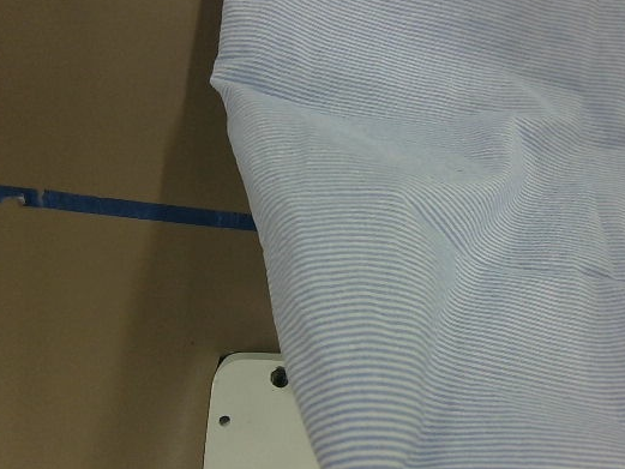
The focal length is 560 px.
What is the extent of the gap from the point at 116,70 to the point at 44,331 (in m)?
0.154

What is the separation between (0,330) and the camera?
0.315m

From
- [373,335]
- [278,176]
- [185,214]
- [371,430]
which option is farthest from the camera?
[185,214]

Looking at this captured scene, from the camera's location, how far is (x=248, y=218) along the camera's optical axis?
333mm

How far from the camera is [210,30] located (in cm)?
31.3

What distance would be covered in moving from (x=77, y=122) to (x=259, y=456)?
22.9 cm

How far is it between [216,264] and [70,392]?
4.51 inches

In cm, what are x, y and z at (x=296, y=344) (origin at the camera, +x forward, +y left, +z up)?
(17.1, 0.5, -3.4)

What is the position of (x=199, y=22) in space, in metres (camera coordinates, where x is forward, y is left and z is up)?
(0.311, 0.063, 0.118)

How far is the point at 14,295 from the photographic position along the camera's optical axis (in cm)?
31.3

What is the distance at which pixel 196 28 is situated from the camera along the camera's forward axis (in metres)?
0.312

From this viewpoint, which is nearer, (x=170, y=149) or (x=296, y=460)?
(x=170, y=149)

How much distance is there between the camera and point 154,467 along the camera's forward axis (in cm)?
34.5

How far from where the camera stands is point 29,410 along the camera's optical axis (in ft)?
1.065

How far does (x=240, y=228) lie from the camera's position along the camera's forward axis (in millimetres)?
332

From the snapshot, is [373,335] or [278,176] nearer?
[373,335]

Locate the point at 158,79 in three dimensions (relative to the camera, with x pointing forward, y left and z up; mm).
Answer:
(312, 85, 86)

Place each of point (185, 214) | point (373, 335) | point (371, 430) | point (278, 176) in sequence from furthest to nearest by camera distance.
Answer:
point (185, 214)
point (278, 176)
point (373, 335)
point (371, 430)

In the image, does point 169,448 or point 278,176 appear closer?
point 278,176

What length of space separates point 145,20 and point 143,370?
0.201 meters

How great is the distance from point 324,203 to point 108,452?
0.238m

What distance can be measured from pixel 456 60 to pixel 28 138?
0.776 ft

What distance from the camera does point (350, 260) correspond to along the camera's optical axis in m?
0.188
